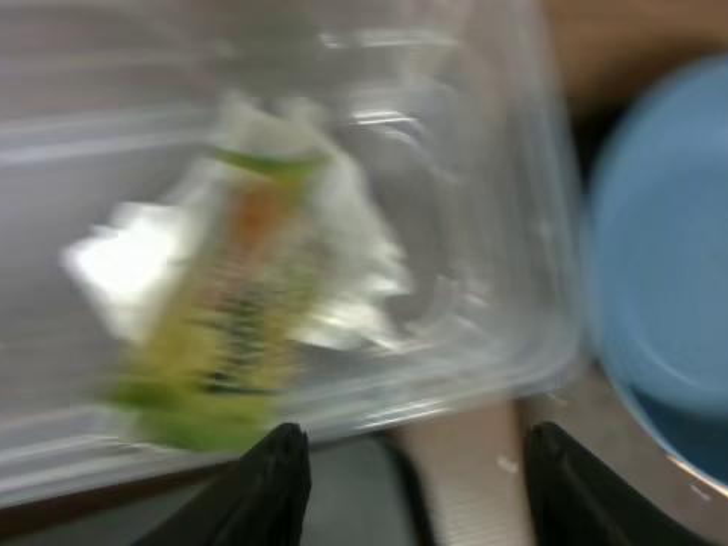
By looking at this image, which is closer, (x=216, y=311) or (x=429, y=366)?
(x=216, y=311)

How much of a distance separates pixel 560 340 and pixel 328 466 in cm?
13.0

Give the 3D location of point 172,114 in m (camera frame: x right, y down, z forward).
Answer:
(-0.092, -0.077, 0.248)

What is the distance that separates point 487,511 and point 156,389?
0.17 m

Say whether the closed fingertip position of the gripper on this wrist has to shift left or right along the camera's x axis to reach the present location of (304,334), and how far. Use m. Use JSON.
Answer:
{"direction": "left", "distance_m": 0.027}

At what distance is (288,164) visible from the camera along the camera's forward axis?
20.7 centimetres

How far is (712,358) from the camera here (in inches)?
9.67

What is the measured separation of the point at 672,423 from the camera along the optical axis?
0.23m

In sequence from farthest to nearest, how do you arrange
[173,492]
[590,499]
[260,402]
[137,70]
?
[137,70]
[173,492]
[260,402]
[590,499]

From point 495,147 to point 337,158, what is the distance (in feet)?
0.29

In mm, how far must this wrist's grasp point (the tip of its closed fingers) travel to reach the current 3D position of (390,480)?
154

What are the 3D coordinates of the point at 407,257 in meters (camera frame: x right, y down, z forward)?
(0.022, -0.008, 0.245)

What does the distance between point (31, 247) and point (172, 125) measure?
0.278ft

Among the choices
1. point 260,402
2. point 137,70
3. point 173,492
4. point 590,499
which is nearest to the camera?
point 590,499

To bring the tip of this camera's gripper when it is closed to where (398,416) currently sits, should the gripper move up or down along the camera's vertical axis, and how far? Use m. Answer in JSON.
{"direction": "down", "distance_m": 0.035}

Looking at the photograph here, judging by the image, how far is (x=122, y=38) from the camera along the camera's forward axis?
9.90 inches

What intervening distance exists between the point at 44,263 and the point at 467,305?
0.649 feet

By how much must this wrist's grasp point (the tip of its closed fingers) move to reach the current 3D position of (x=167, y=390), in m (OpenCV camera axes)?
(-0.063, -0.001, 0.047)

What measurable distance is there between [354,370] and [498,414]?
0.08 metres

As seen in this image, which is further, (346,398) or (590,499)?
(346,398)

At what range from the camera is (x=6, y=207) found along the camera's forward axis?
24.1 cm

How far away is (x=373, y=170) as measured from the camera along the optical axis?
0.25m

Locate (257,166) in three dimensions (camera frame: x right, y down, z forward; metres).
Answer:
(-0.043, -0.044, 0.208)

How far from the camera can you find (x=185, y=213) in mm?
217

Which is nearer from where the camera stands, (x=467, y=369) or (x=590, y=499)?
(x=590, y=499)

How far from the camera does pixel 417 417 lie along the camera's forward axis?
23.9 cm

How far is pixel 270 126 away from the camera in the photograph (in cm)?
21.9
